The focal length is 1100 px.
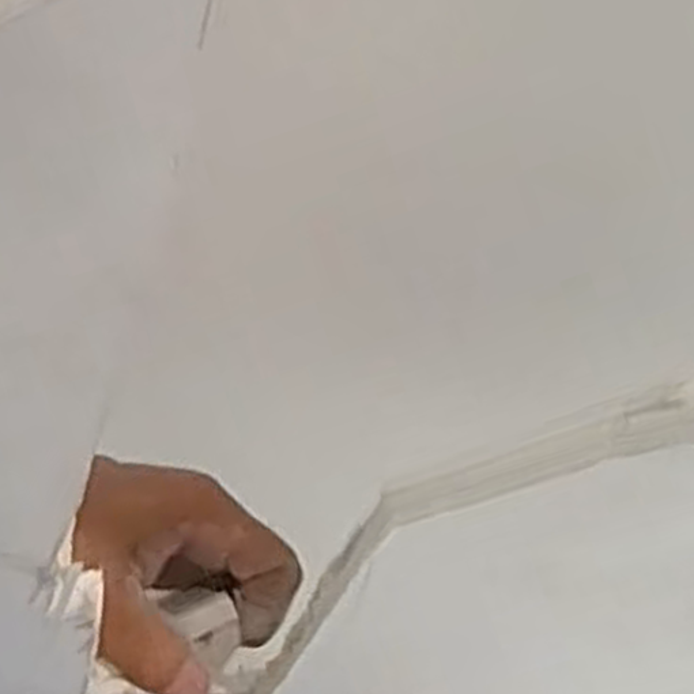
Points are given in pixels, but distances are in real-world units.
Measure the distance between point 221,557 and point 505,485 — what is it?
0.172 meters

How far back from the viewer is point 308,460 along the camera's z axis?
1.518ft

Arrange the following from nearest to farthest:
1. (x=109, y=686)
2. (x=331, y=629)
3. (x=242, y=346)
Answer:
(x=331, y=629) → (x=109, y=686) → (x=242, y=346)

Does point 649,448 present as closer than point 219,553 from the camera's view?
Yes

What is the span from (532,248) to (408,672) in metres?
0.163

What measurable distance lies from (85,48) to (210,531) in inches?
11.13

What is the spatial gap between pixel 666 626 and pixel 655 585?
35 mm

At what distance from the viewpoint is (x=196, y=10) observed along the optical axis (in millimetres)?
147

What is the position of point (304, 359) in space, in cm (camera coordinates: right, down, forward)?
(-1.8, 0.5, 44.7)

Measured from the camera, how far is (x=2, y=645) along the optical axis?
12.99 inches

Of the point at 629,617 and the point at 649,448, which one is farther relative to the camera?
the point at 629,617

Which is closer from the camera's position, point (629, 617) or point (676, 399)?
point (676, 399)

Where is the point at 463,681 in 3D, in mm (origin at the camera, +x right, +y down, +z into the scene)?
(40, 118, 399)

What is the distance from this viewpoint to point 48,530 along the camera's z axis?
0.884 ft

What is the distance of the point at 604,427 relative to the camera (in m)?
0.264

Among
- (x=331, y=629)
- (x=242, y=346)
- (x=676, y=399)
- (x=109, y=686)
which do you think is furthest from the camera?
(x=242, y=346)

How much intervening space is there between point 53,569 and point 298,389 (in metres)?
0.185

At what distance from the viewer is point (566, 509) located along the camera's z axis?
0.284m

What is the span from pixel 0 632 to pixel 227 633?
0.358 feet

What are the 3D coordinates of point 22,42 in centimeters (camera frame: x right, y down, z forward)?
(-4.4, -4.2, 14.5)

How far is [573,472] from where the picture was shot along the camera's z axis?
0.266 metres

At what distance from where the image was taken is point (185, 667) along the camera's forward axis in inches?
15.13

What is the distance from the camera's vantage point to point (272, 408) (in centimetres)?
46.0
